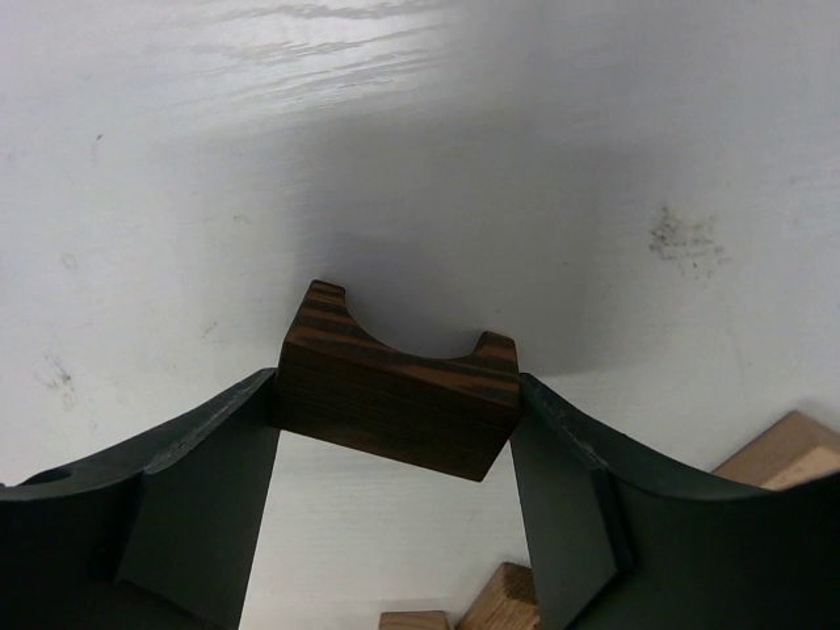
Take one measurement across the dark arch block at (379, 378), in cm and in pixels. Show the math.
Actual span ≈ 6.0 cm
Opposite edges: (281, 349), (518, 421)
Apparent span = √((518 - 281)² + (421 - 349)²) = 248 px
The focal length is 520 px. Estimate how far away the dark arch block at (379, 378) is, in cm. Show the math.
Depth = focal length · actual span / apparent span = 520 · 6.0 / 248 = 12.6 cm
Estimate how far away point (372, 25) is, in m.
0.109
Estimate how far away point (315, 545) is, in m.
0.210
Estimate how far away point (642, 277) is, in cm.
13.4
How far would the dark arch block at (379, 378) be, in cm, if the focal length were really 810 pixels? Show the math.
Depth = focal length · actual span / apparent span = 810 · 6.0 / 248 = 19.6 cm
